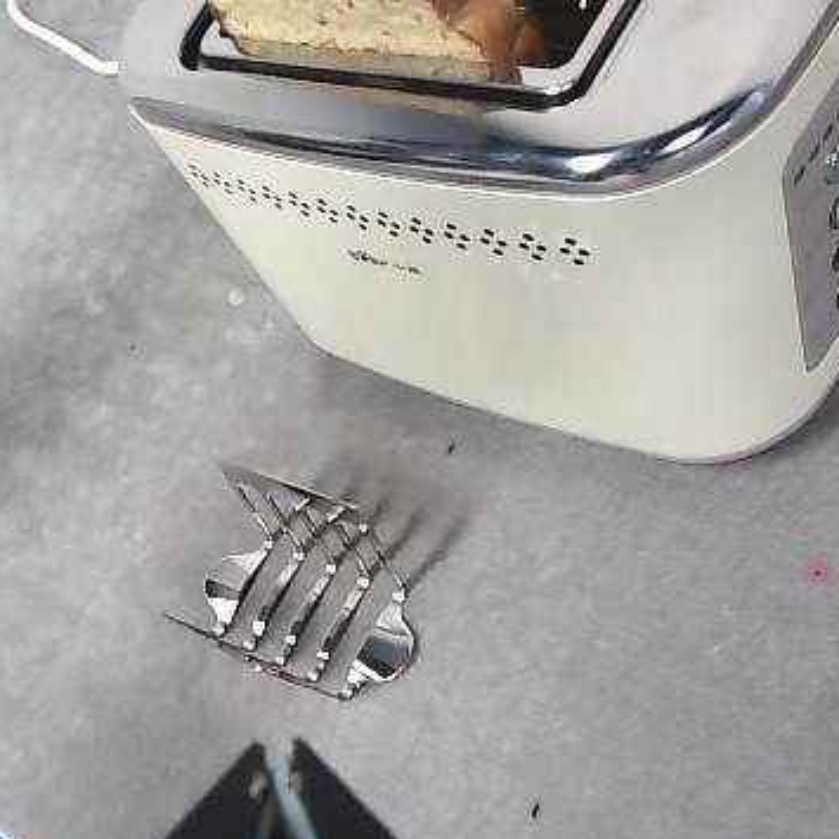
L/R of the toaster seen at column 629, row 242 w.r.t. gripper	right
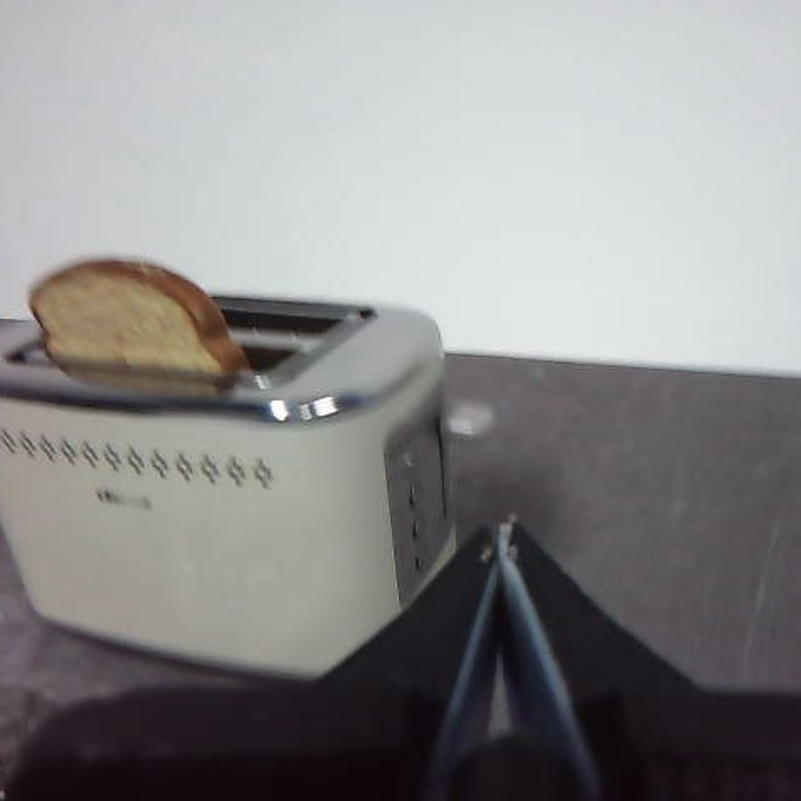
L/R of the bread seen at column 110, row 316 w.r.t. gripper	left
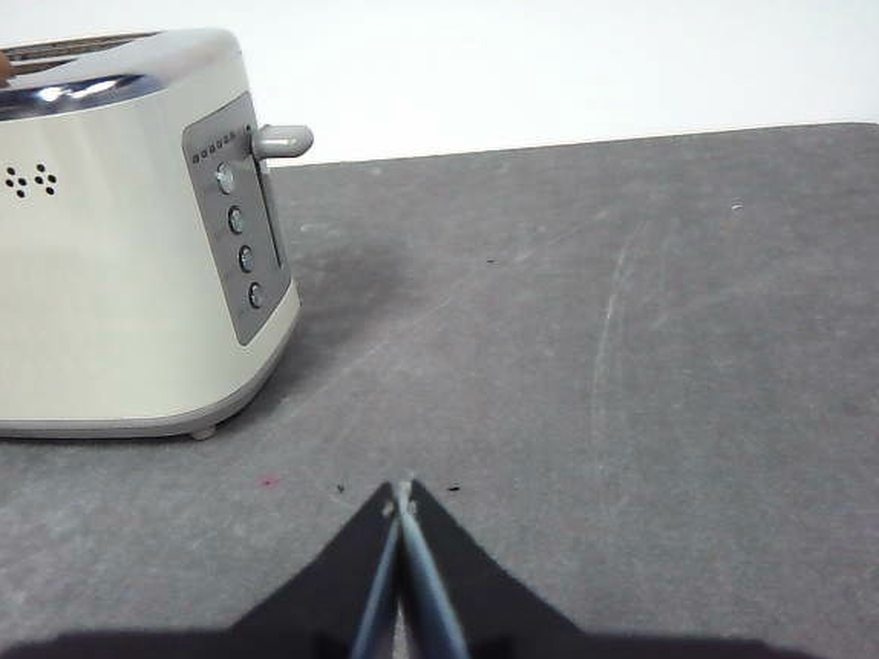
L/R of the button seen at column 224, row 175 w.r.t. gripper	left
